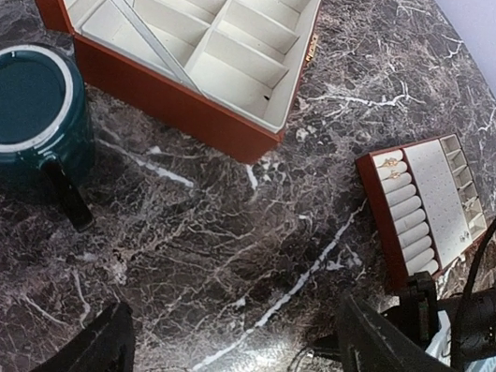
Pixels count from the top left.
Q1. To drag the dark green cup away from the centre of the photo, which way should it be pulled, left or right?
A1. left

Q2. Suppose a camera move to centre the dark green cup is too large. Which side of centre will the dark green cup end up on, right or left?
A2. right

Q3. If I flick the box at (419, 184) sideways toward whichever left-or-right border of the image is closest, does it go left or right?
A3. right

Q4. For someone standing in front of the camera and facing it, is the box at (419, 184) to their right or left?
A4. left

